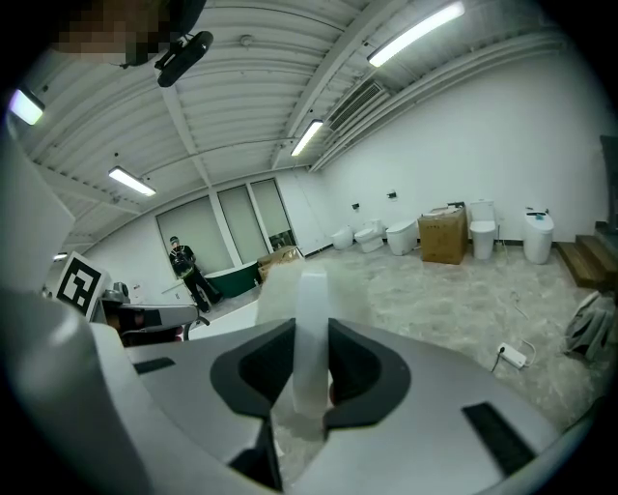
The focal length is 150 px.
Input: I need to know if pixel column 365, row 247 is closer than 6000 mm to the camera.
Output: yes
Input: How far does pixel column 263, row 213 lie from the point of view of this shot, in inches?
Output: roughly 156.4 in
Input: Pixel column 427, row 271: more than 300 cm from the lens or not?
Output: no
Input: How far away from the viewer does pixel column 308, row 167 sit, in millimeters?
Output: roughly 4434 mm
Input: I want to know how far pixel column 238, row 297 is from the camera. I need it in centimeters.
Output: roughly 295.5 cm
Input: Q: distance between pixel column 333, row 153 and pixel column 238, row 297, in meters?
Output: roughly 4.182 m
